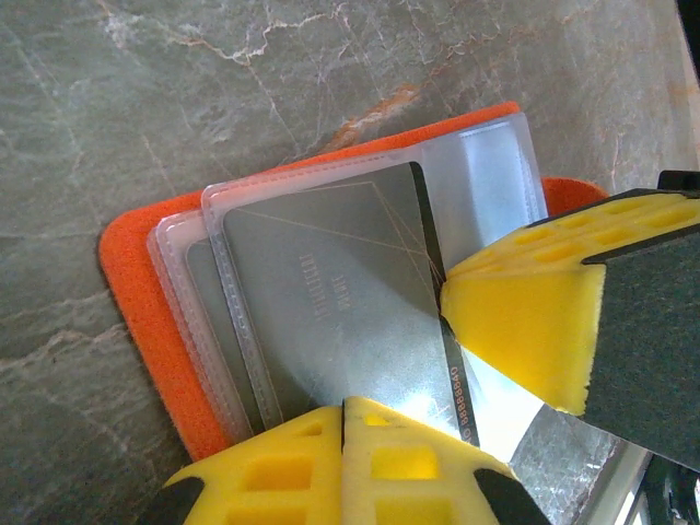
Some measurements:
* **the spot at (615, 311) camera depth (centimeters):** 8.6
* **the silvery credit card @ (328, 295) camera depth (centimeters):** 9.5
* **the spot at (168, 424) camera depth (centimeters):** 7.9
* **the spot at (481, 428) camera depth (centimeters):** 12.6
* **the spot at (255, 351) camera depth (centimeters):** 8.4
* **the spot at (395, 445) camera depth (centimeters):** 7.1
